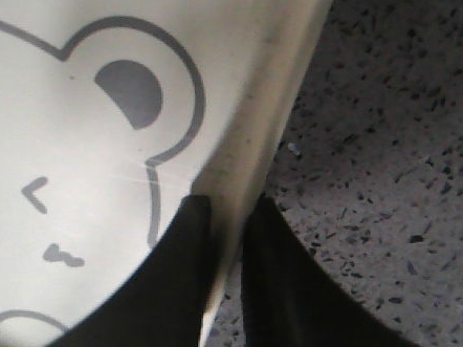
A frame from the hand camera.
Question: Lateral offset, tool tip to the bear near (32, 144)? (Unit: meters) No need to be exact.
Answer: left by 0.05 meters

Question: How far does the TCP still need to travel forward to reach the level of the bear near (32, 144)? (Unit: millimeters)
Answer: 19 millimeters

